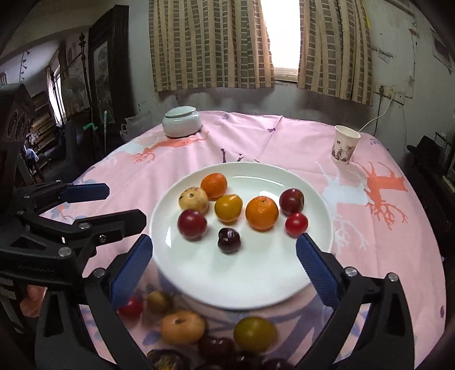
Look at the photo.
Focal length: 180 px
pos of the paper cup relative to cam, x right, y down, z forward, in cm
[27.8, -10.9, 32.0]
